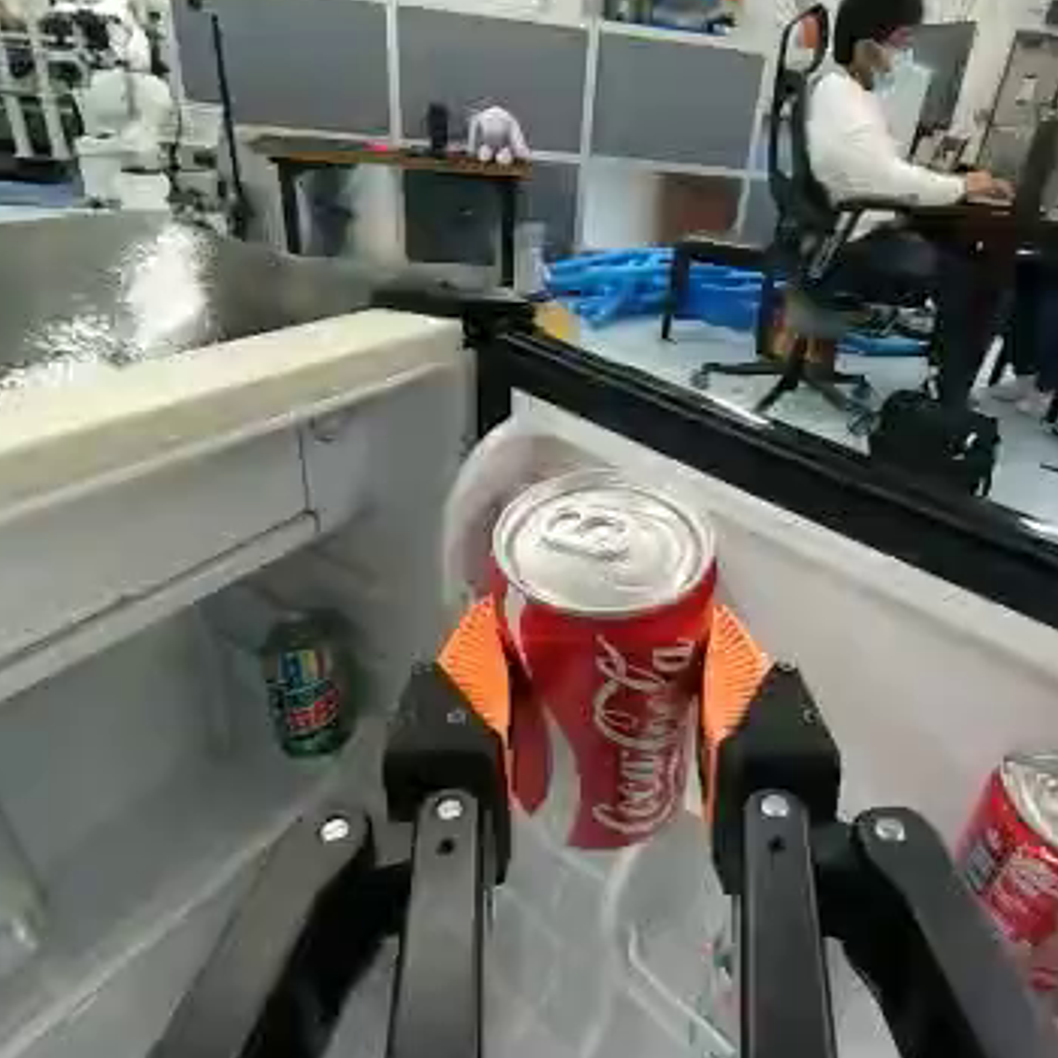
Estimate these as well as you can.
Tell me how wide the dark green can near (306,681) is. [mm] 74 mm
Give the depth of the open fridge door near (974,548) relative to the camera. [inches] 11.4 in
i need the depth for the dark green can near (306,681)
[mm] 582 mm
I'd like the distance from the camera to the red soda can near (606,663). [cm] 16.9 cm
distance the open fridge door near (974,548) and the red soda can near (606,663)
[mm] 193 mm
